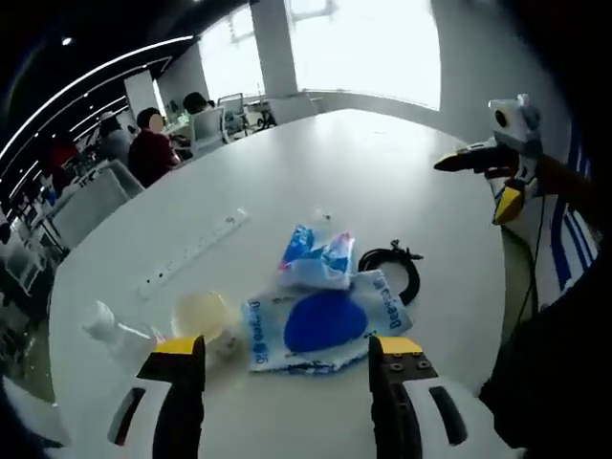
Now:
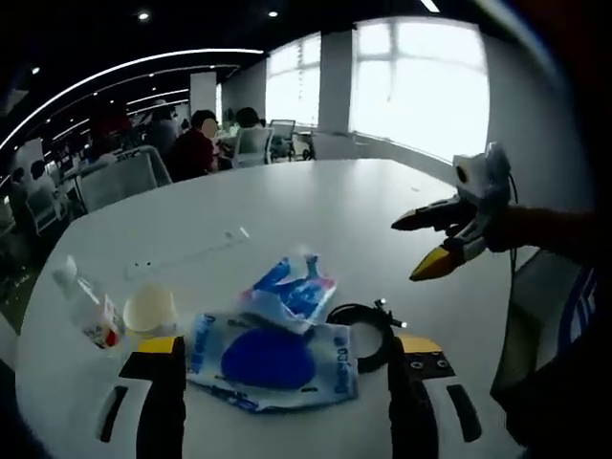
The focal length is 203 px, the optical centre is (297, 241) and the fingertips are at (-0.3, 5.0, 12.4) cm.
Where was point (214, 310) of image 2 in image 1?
[256, 295]
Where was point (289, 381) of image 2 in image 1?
[348, 334]
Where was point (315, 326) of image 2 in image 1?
[354, 277]
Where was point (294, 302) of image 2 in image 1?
[329, 261]
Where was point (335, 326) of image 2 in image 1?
[369, 272]
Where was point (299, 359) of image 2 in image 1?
[350, 311]
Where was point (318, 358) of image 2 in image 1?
[366, 304]
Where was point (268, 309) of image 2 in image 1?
[312, 275]
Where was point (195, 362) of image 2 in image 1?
[260, 351]
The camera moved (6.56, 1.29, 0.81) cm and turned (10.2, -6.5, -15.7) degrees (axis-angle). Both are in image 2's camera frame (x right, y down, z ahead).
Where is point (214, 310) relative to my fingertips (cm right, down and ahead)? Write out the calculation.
Same point in image 1: (256, 295)
Lens distortion: too large to triangulate
Estimated depth ≈ 29.4 cm
Right of the camera ≈ -13.3 cm
Down from the camera ≈ 11.0 cm
Offset = (right, down, depth) - fingertips = (-13.3, 11.0, 29.4) - (-0.3, 5.0, 12.4) = (-13.0, 6.0, 17.0) cm
Between the fingers? no
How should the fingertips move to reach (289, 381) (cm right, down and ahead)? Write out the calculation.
Same point in image 1: (348, 334)
Lens distortion: too large to triangulate
Estimated depth ≈ 20.2 cm
Right of the camera ≈ -1.0 cm
Down from the camera ≈ 16.7 cm
Offset = (right, down, depth) - fingertips = (-1.0, 16.7, 20.2) - (-0.3, 5.0, 12.4) = (-0.7, 11.7, 7.8) cm
Between the fingers? no
